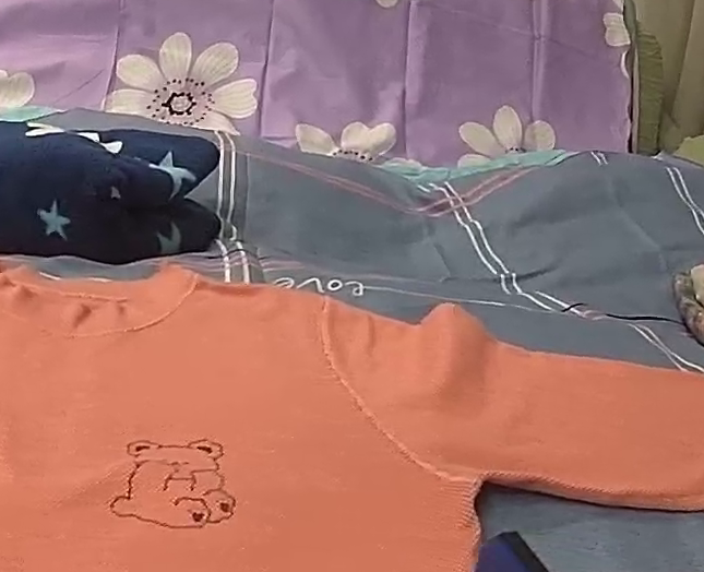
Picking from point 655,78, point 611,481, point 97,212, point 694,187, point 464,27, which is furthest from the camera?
point 655,78

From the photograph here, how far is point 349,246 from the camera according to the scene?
753 mm

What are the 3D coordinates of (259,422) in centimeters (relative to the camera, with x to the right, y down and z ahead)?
(-4.4, 6.6, 32.1)

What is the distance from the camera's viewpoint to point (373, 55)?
3.776ft

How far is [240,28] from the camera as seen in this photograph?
1.090 meters

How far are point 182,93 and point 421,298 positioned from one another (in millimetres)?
735

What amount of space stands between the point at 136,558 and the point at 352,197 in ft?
2.061

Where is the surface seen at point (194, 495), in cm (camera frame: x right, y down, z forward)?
(-6.4, 8.8, 26.9)

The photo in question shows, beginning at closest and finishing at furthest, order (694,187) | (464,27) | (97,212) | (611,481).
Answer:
1. (611,481)
2. (97,212)
3. (694,187)
4. (464,27)

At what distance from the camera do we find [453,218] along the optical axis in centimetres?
84.8

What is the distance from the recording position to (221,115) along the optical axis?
3.453ft

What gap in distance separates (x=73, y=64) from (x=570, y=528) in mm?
1027

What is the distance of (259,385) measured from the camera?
1.138ft

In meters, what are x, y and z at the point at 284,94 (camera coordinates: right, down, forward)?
(-0.104, -0.321, 1.102)

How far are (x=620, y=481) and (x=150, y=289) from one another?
11.62 inches

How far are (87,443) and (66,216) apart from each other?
8.70 inches

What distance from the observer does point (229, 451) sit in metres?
0.299

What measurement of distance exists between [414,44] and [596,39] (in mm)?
407

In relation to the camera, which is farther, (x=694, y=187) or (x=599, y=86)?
(x=599, y=86)

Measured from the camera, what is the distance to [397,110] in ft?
3.787

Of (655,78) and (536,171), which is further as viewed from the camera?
(655,78)

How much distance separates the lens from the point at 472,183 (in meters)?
0.900

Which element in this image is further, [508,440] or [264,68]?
[264,68]
